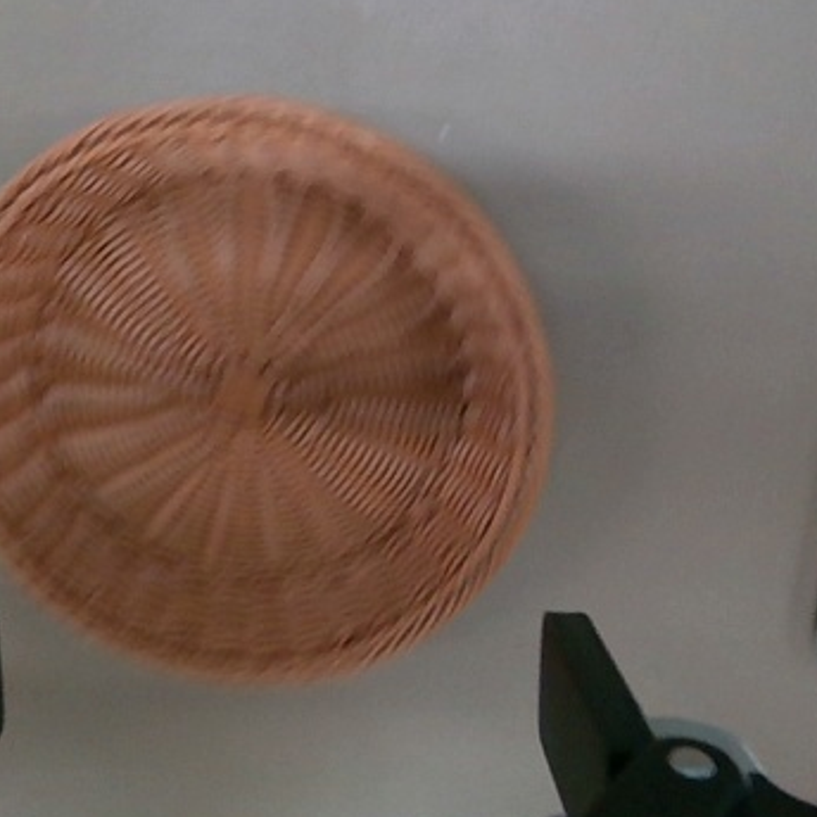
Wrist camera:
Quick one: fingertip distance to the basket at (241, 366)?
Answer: 0.314 m.
